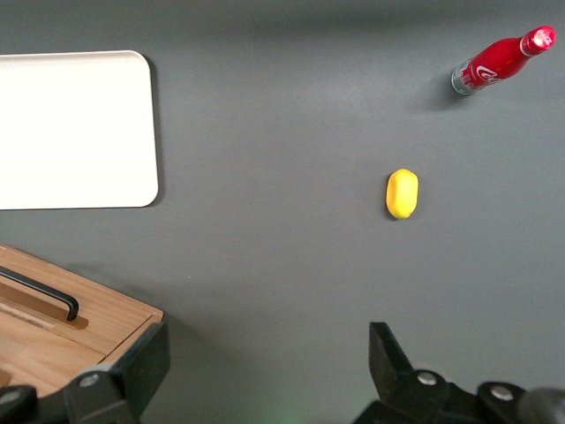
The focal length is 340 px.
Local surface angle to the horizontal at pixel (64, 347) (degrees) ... 72
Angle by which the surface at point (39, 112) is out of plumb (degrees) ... 90
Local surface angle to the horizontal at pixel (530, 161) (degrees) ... 0
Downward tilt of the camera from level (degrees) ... 83
